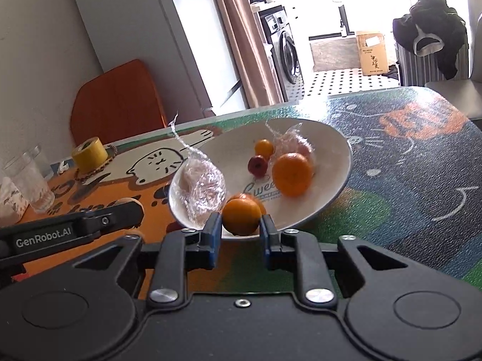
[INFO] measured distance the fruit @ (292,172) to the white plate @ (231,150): 12.3 cm
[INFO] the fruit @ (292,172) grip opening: 4.1 cm
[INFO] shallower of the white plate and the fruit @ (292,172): the fruit
